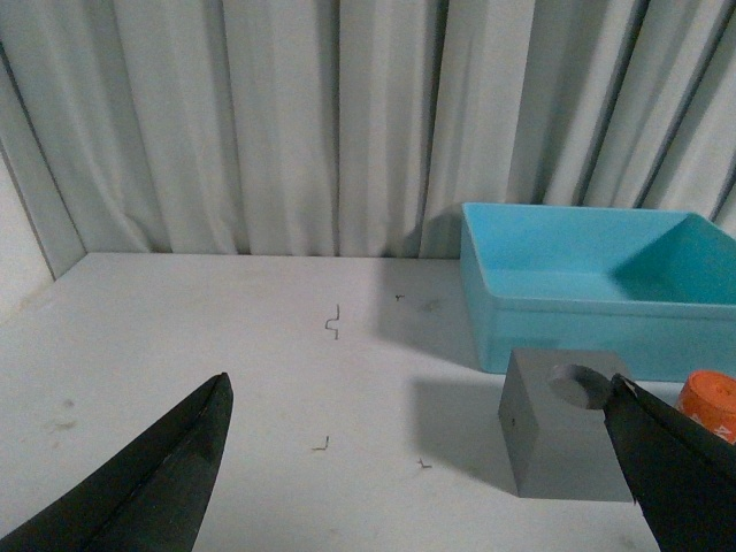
Query: Please report the distance between the lens and the point at (220, 309). (in mm)
Result: 577 mm.
Query: What is the depth separation between the point at (488, 392) and the point at (306, 123), the farther of the two (mm)?
Result: 118 mm.
Query: How far does the point at (645, 512) lie from the point of view of this shot (mm)?
Result: 88 mm.
Query: Would you say the point at (363, 292) sits under 300 mm away from the camera?
Result: No.
Query: What depth does the camera see the point at (127, 204) at (mm)?
Result: 658 mm.
